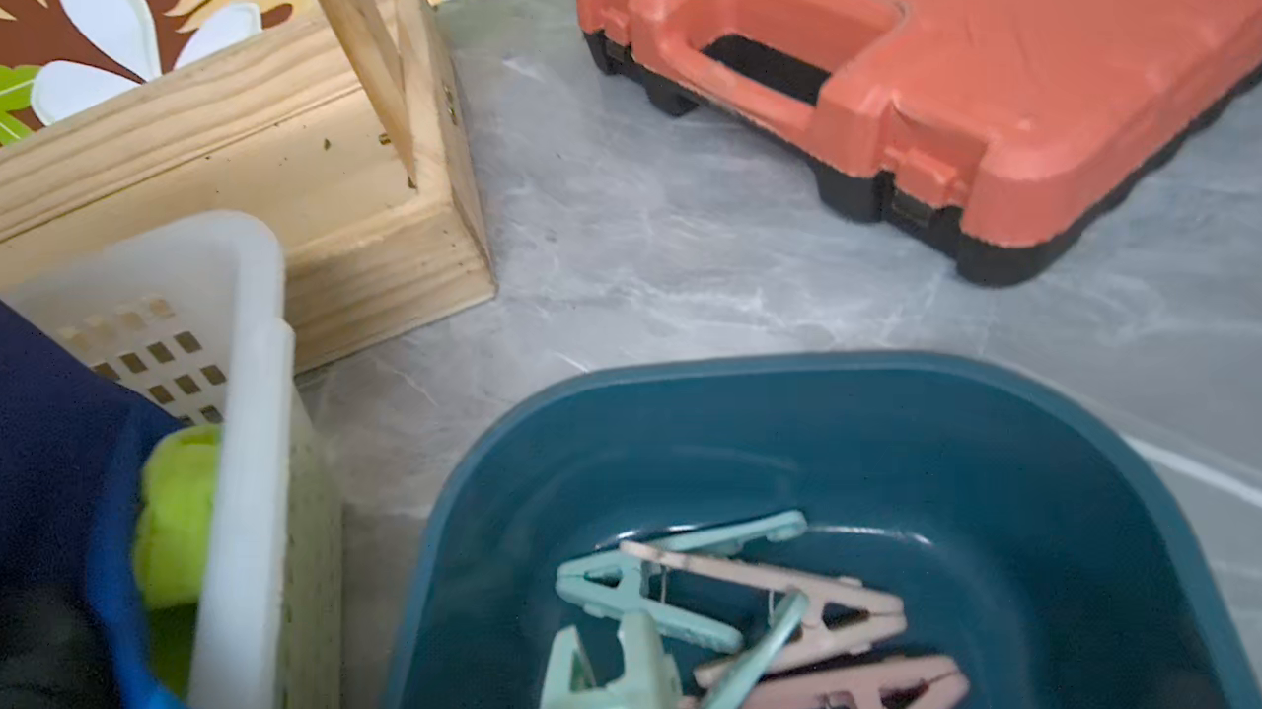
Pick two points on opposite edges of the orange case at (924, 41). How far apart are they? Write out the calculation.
Physical span ≈ 27.5 cm
Opposite edges: (577, 6), (1250, 75)
Span in the image = √((1250 − 577)² + (75 − 6)²) = 677 px
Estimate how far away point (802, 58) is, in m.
0.296
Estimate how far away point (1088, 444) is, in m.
0.140
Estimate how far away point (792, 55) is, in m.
0.299
